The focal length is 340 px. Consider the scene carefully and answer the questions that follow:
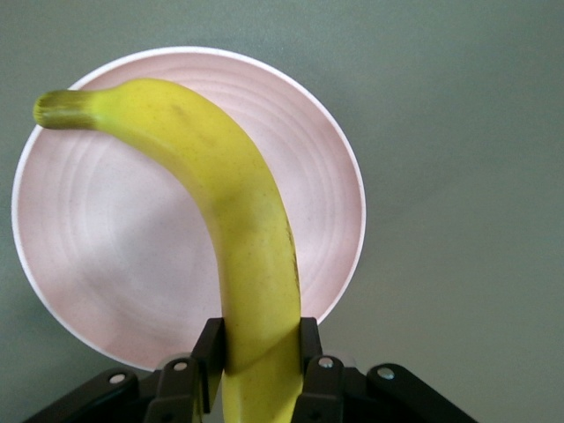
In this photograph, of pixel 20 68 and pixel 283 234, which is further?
pixel 20 68

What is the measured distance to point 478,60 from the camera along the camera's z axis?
22.6cm

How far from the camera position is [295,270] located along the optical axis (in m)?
0.150

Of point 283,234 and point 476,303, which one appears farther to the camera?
point 476,303

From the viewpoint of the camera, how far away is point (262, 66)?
0.605 feet

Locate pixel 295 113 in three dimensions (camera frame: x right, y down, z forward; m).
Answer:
(0.007, -0.059, 0.201)

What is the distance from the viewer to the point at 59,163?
185 mm

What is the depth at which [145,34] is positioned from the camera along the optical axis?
18.9cm

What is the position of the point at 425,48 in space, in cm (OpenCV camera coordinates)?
(9.1, -10.6, 21.7)

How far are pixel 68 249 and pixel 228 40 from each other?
0.509 feet

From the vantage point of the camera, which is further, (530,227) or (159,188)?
(530,227)

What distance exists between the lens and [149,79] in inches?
5.78

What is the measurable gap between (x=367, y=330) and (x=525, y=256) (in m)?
0.143

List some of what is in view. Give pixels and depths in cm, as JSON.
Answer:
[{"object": "pink plate", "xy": [106, 274], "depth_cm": 21.1}, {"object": "banana", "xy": [229, 229], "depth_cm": 14.0}]

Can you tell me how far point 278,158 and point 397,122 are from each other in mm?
84

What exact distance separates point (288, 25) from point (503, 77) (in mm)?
152

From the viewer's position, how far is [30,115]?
0.190m

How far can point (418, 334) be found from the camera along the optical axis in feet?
0.907
